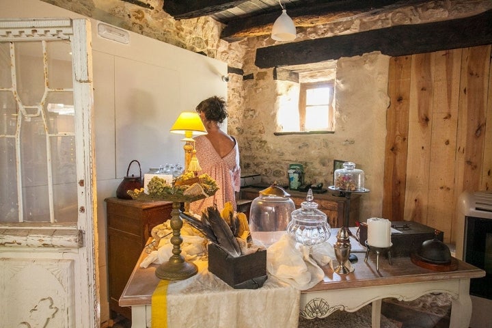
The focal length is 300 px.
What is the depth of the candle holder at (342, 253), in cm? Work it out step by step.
Edge pixels: (342, 227), (342, 274)
True size ≈ 25.1 cm
Apparent size = 274 - 227 = 47 px
Distance from the camera = focal length · true size / apparent size = 300 · 25.1 / 47 = 160.2 cm
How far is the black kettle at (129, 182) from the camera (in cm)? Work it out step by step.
Edge pixels: (138, 160), (119, 199)
True size ≈ 40.6 cm
Apparent size = √((138 - 119)² + (199 - 160)²) = 43 px
Distance from the camera = focal length · true size / apparent size = 300 · 40.6 / 43 = 283.3 cm
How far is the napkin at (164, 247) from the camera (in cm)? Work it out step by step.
Edge pixels: (144, 250), (207, 240)
True size ≈ 37.4 cm
Apparent size = √((207 - 144)² + (250 - 240)²) = 64 px
Distance from the camera = focal length · true size / apparent size = 300 · 37.4 / 64 = 175.3 cm
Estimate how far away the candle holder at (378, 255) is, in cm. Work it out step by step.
Edge pixels: (364, 241), (391, 264)
True size ≈ 18.9 cm
Apparent size = √((391 - 364)² + (264 - 241)²) = 35 px
Distance from the camera = focal length · true size / apparent size = 300 · 18.9 / 35 = 162.0 cm
